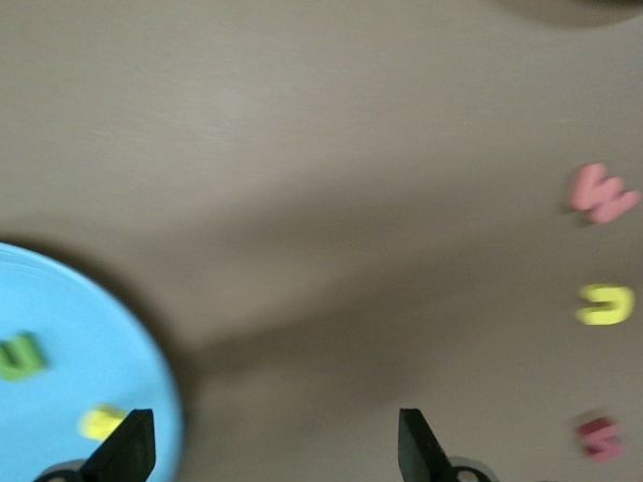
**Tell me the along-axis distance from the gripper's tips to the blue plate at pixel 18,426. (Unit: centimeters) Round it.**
7 cm.

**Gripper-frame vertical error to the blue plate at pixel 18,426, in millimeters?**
39 mm down.

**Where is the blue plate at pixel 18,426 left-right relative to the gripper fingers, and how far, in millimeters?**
153 mm left.

